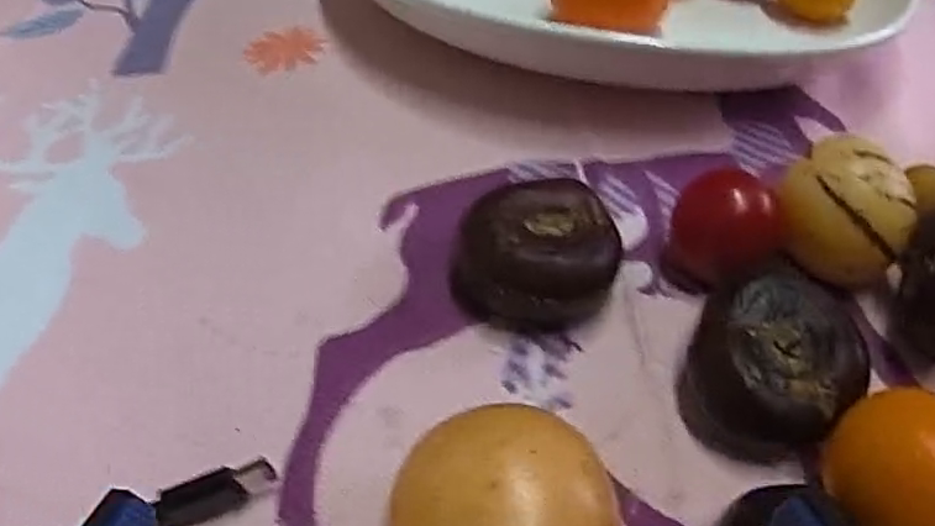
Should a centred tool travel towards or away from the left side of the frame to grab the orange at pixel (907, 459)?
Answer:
away from
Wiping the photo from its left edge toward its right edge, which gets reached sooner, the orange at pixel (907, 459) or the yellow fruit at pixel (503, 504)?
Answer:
the yellow fruit
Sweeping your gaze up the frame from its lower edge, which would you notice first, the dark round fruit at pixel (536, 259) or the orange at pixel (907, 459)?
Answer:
the orange
